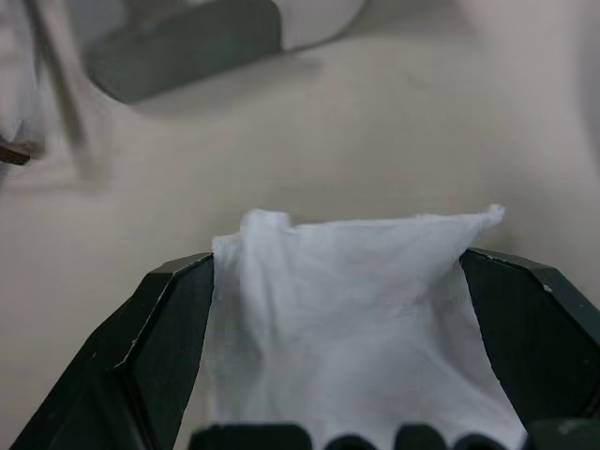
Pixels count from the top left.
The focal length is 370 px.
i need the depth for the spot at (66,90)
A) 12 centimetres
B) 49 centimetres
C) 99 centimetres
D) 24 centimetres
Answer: A) 12 centimetres
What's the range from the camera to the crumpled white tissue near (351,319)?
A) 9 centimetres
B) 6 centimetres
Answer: A) 9 centimetres
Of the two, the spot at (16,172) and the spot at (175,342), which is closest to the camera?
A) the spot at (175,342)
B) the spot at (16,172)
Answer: A) the spot at (175,342)
